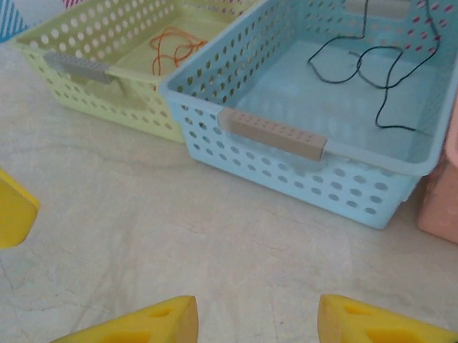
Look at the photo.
Would the yellow basket at pixel x=98, y=43 require a move to the left to line up with the stationary gripper?
No.
After a forward step of 900 mm, would the gripper's fingertips sit beyond the yellow basket at pixel x=98, y=43?
Yes.
If the gripper's fingertips can travel only 610 mm, is the light blue basket at pixel x=252, y=71 within reach?
Yes.
